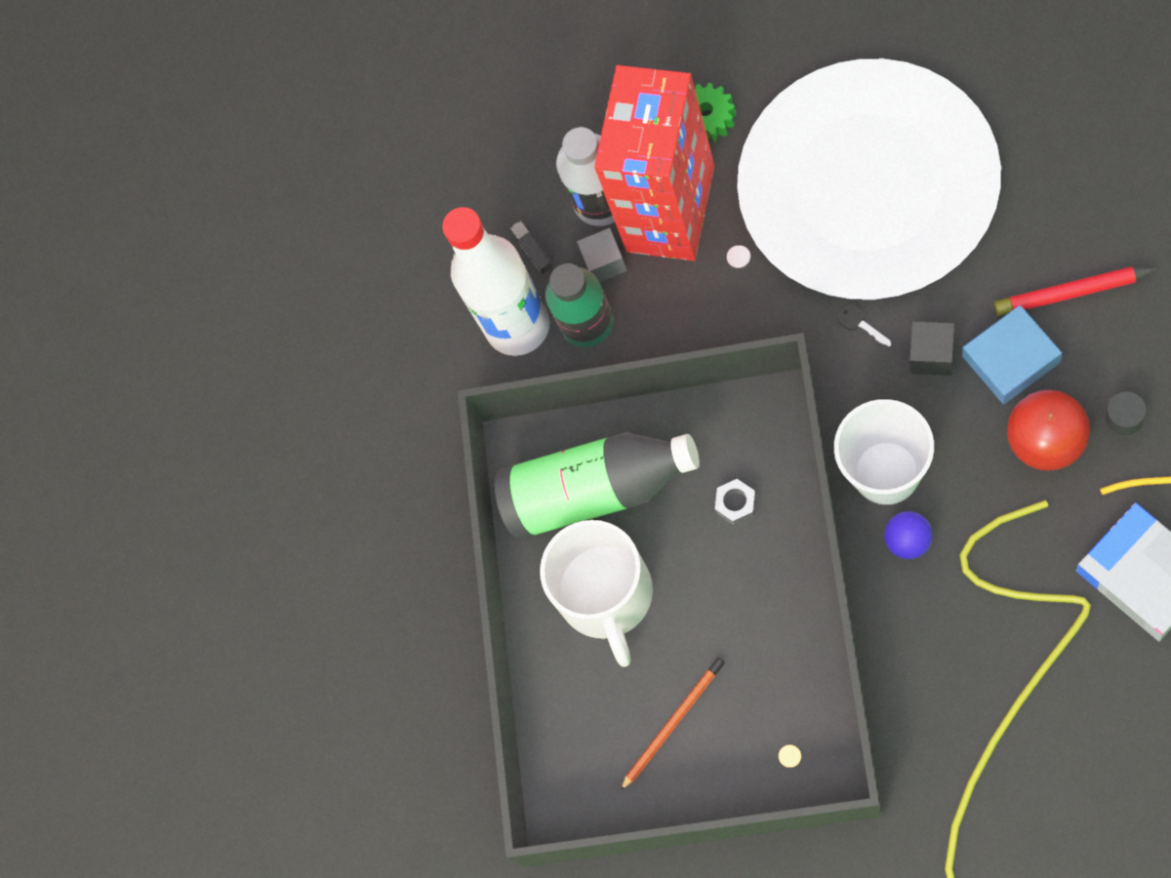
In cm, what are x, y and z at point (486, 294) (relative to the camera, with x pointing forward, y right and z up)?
(177.7, -8.3, 12.1)

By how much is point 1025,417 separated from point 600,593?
0.39 metres

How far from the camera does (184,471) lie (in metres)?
1.93

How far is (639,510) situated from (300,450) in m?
0.32

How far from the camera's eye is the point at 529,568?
72.85 inches

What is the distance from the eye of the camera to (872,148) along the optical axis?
1.91 m

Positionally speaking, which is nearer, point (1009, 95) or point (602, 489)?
point (602, 489)

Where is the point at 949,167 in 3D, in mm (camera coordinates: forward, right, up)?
(1892, 324, 242)

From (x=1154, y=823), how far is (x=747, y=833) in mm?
326

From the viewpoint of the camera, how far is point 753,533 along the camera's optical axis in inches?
71.92

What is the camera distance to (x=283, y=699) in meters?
1.85

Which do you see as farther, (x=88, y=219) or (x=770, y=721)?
(x=88, y=219)

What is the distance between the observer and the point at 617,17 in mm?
1998

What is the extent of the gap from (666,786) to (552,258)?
1.615ft

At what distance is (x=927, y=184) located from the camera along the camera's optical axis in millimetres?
1893

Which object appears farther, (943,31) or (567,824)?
(943,31)

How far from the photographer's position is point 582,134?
1835 millimetres
